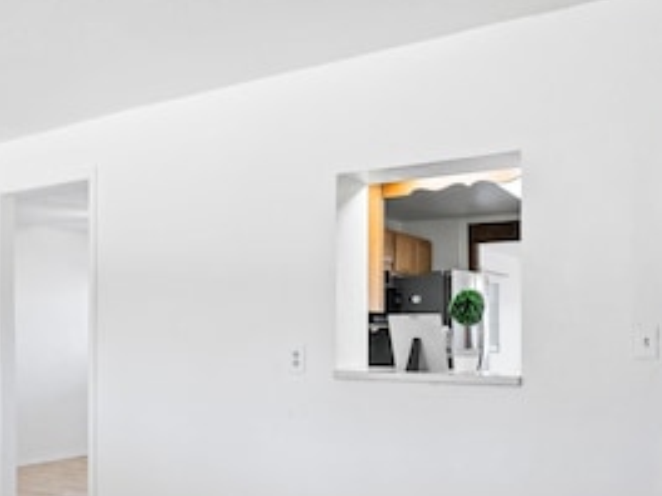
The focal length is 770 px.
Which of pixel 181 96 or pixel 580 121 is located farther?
pixel 181 96

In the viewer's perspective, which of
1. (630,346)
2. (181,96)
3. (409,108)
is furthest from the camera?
(181,96)

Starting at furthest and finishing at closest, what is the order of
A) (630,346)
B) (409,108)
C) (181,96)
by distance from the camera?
(181,96) → (409,108) → (630,346)

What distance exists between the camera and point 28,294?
6.81 metres

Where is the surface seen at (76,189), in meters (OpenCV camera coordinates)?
(-1.62, -0.37, 4.77)

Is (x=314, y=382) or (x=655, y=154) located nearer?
(x=655, y=154)

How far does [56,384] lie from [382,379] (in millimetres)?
4618

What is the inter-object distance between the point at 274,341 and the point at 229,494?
2.72ft

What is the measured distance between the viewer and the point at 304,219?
3703 mm

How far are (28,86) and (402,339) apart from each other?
224cm

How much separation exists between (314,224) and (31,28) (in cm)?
149

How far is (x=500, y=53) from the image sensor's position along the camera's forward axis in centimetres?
324

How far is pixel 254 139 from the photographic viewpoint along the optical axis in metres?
3.88

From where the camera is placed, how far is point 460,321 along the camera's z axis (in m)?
3.83

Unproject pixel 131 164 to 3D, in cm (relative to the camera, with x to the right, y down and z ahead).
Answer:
(-114, -47, 429)

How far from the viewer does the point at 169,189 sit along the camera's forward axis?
4.14 meters

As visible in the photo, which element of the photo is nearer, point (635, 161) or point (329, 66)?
point (635, 161)

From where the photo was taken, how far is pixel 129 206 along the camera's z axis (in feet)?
14.0

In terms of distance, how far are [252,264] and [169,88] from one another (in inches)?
39.0

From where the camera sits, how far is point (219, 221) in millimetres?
3960

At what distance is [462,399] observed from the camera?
3208mm

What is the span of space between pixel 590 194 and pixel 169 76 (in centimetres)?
198

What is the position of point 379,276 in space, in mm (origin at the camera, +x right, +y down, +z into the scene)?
(265, 177, 4477)
